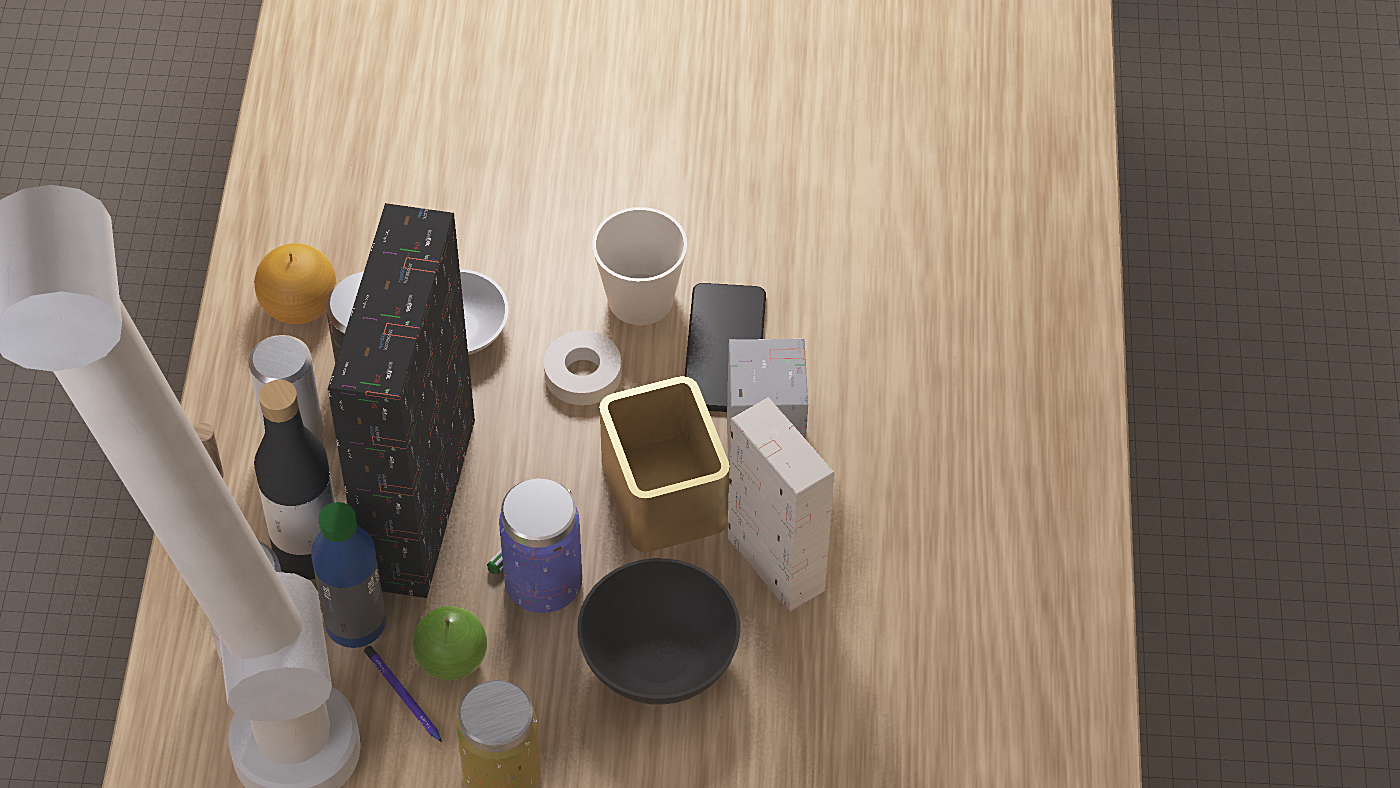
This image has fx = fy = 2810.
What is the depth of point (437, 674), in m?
2.329
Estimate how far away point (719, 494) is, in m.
2.396
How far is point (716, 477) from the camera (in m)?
2.378
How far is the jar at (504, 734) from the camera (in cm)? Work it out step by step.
Actual size ~ 6.2 cm
Edge pixels: (458, 738), (537, 732)
Apparent size = sqrt((537 - 458)**2 + (738 - 732)**2) = 79 px
Depth = focal length * actual size / apparent size = 2810 * 6.2 / 79 = 220.5 cm
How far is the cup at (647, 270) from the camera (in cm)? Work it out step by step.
Actual size ~ 10.4 cm
Edge pixels: (629, 208), (661, 318)
Apparent size = sqrt((661 - 629)**2 + (318 - 208)**2) = 115 px
Depth = focal length * actual size / apparent size = 2810 * 10.4 / 115 = 254.1 cm
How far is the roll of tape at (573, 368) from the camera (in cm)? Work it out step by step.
Actual size ~ 6.8 cm
Edge pixels: (544, 368), (620, 368)
Apparent size = 620 - 544 = 76 px
Depth = focal length * actual size / apparent size = 2810 * 6.8 / 76 = 251.4 cm
